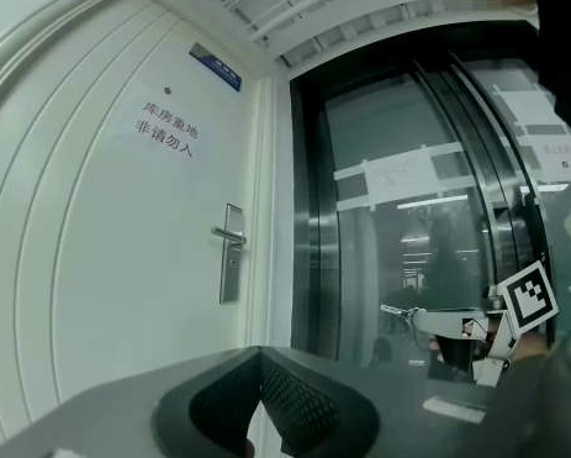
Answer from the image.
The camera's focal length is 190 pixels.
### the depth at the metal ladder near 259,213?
no metal ladder visible

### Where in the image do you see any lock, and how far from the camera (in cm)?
230,269, 56.3 centimeters

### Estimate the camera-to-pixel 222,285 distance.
about 53.0 centimeters

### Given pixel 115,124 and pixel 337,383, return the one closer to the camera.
pixel 337,383

